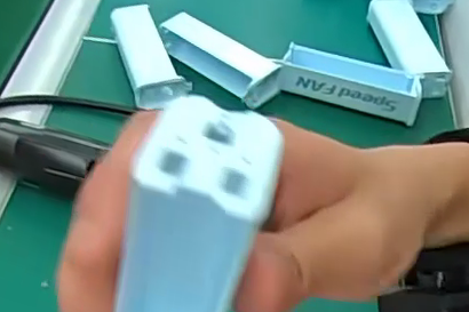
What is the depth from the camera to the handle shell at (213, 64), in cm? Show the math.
Edge pixels: (164, 21), (276, 95)
Actual size across the view ≈ 10.4 cm
Size in pixels = √((276 - 164)² + (95 - 21)²) = 134 px
Focal length ≈ 670 px
Distance = focal length · actual size / size in pixels = 670 · 10.4 / 134 = 52.0 cm
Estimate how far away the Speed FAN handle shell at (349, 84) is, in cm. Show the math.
Edge pixels: (277, 61), (420, 102)
Actual size across the view ≈ 11.0 cm
Size in pixels = √((420 - 277)² + (102 - 61)²) = 149 px
Distance = focal length · actual size / size in pixels = 670 · 11.0 / 149 = 49.5 cm
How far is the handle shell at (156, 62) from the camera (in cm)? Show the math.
Edge pixels: (116, 8), (166, 102)
Actual size across the view ≈ 8.3 cm
Size in pixels = √((166 - 116)² + (102 - 8)²) = 106 px
Distance = focal length · actual size / size in pixels = 670 · 8.3 / 106 = 52.5 cm
